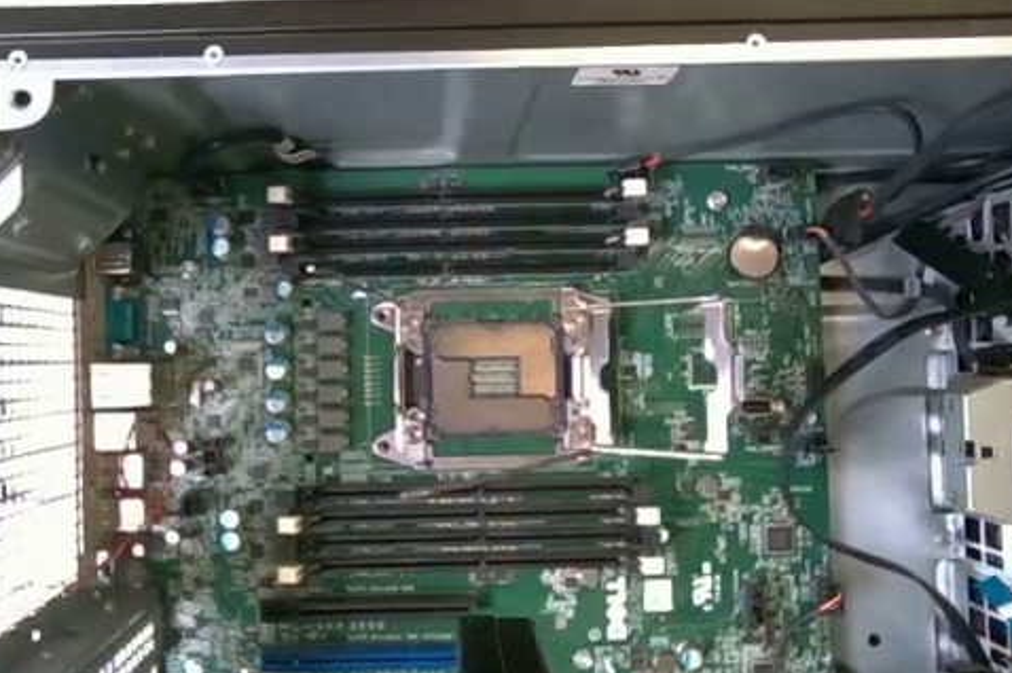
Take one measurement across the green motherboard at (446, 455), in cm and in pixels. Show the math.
Physical size ≈ 26.5 cm
Edge pixels: (151, 468), (775, 441)
Size in the image = √((775 - 151)² + (468 - 441)²) = 625 px
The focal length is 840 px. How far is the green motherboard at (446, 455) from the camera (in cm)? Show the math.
Distance = focal length · physical size / size in the image = 840 · 26.5 / 625 = 35.6 cm
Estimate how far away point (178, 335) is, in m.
0.359
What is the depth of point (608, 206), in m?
0.357
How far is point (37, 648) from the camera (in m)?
0.279
